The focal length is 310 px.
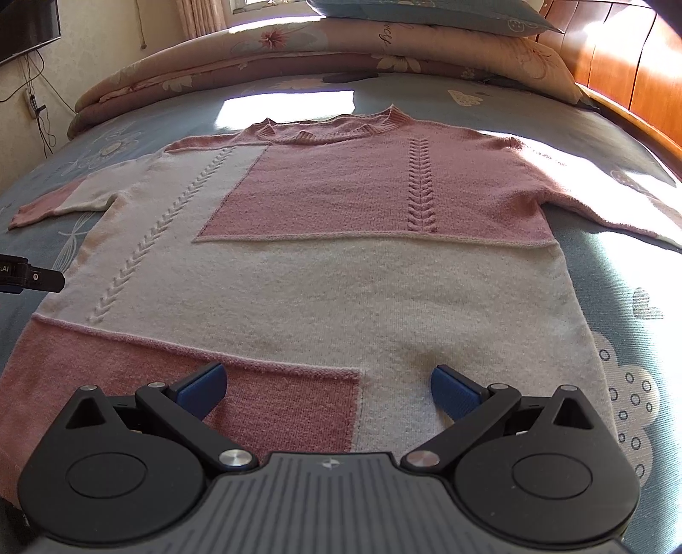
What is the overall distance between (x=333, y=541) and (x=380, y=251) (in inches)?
7.19

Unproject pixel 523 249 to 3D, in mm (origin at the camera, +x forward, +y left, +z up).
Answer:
(195, -138, 31)

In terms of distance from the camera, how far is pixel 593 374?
0.127 m

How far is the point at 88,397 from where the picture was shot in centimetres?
6.9

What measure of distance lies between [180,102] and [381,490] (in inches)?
39.64

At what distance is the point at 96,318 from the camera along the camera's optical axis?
192 mm

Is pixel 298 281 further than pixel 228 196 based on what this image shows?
No

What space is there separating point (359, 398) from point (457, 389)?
0.164ft

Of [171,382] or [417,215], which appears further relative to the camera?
[417,215]

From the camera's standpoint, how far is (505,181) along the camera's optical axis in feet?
0.831

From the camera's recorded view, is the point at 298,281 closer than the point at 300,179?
Yes

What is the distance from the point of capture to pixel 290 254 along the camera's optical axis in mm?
214

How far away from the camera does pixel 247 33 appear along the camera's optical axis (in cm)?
70.1

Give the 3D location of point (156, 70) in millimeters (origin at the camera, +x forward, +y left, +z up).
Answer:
(811, 629, 805)

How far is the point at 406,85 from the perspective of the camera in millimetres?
598

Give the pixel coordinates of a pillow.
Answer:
[433,15]

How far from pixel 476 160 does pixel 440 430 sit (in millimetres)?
278

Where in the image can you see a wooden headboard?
(630, 72)

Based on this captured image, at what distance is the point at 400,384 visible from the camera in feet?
0.478
